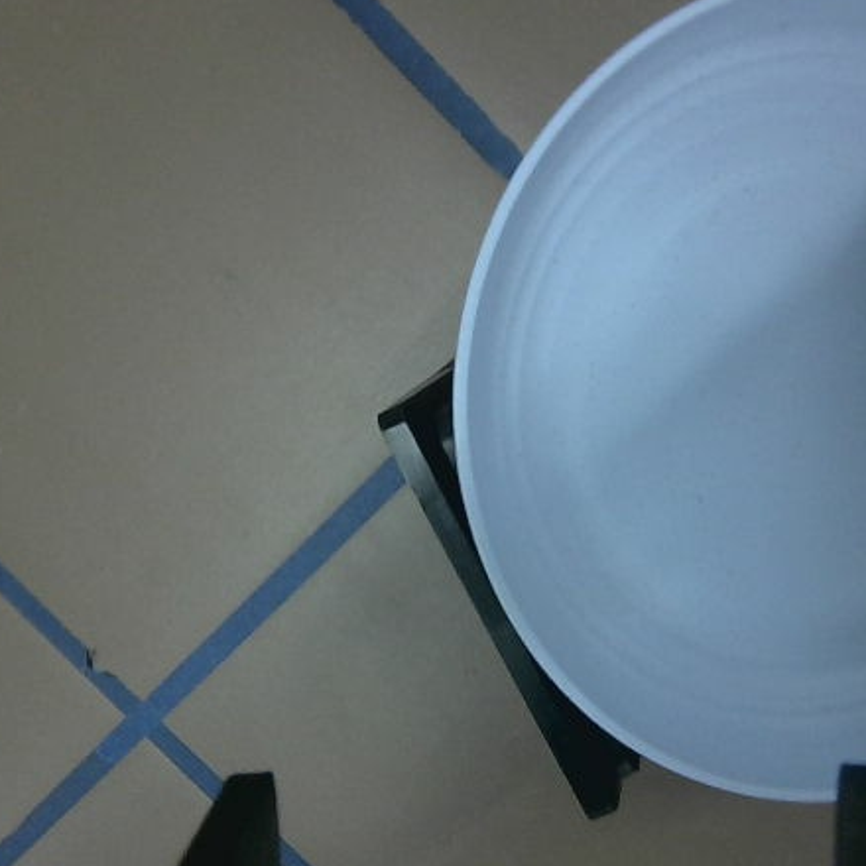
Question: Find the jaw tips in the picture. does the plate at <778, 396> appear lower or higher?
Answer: The plate at <778, 396> is higher in the picture.

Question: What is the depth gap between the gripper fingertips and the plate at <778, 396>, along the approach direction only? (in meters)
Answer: Roughly 0.09 meters.

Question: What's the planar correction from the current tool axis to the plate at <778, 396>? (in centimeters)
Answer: The gripper should go 7 centimeters to the right and 6 centimeters up.

